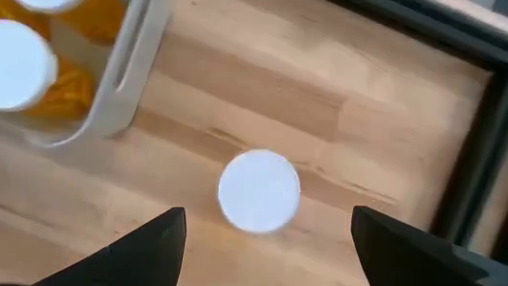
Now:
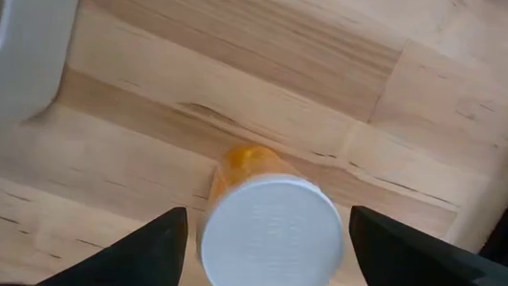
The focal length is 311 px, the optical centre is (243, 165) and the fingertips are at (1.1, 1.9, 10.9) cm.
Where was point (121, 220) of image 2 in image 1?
[163, 206]
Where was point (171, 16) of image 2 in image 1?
[204, 77]
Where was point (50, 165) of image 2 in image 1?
[121, 167]
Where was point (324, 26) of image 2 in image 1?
[294, 81]
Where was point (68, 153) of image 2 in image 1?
[134, 159]
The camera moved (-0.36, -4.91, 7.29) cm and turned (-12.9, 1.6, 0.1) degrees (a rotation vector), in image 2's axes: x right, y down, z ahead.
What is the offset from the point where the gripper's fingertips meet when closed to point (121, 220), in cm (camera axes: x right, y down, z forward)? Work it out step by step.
In image 1: (163, 206)
Lens distortion: small
Corrected for the turn = (163, 206) rotated by (12.9, -1.6, -0.1) degrees = (154, 136)
Shift in y = 136 − 220 = -84 px
Pixels from centre = 136 − 165 = -29 px
Depth = (focal length × move down − pixels from centre × move ahead) ÷ shift = (311 × (-4.91) − (-29) × 7.29) ÷ (-84) = (-1527.01 − (-211.41)) ÷ (-84) = -1315.6 ÷ (-84) = 15.7 cm
Right of the camera = (x − centre x) × depth ÷ focal length = (121 − 243) × 15.7 ÷ 311 = -6.2 cm
Down from the camera = (y − centre y) × depth ÷ focal length = (220 − 165) × 15.7 ÷ 311 = 2.8 cm
Offset = (right, down, depth) − fingertips = (-6.2, 2.8, 15.7) − (1.1, 1.9, 10.9) = (-7.3, 0.9, 4.8) cm
Between the fingers? no
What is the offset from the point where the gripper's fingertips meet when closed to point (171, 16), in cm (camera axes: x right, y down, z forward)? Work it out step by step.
In image 1: (204, 77)
Lens distortion: small
Corrected for the turn = (204, 77) rotated by (12.9, -1.6, -0.1) degrees = (191, -6)
Shift in y = -6 − 16 = -22 px
Pixels from centre = -6 − 165 = -171 px
Depth = (focal length × move down − pixels from centre × move ahead) ÷ shift = (311 × (-4.91) − (-171) × 7.29) ÷ (-22) = (-1527.01 − (-1246.59)) ÷ (-22) = -280.42 ÷ (-22) = 12.7 cm
Right of the camera = (x − centre x) × depth ÷ focal length = (171 − 243) × 12.7 ÷ 311 = -2.9 cm
Down from the camera = (y − centre y) × depth ÷ focal length = (16 − 165) × 12.7 ÷ 311 = -6.1 cm
Offset = (right, down, depth) − fingertips = (-2.9, -6.1, 12.7) − (1.1, 1.9, 10.9) = (-4.0, -8.0, 1.8) cm
Between the fingers? no
